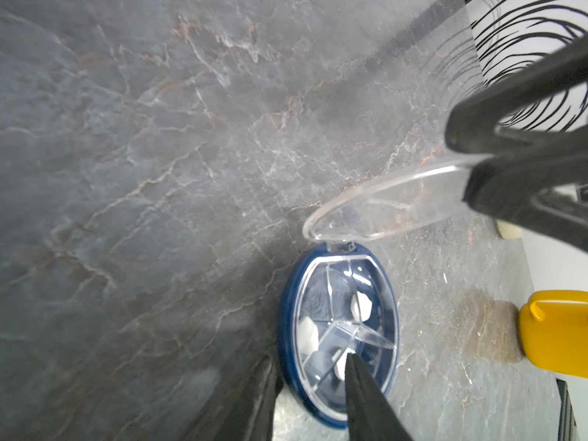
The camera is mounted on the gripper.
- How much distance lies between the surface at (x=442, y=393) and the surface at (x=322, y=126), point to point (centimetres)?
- Roughly 20.3 centimetres.
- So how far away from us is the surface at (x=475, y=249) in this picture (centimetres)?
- 26.8 centimetres or so.
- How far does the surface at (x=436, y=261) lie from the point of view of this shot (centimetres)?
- Depth: 20.7 centimetres.
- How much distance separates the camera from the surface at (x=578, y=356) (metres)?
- Estimated at 0.265 metres.
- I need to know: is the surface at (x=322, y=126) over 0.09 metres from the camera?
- yes
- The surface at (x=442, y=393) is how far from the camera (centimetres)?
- Close to 17.9 centimetres.
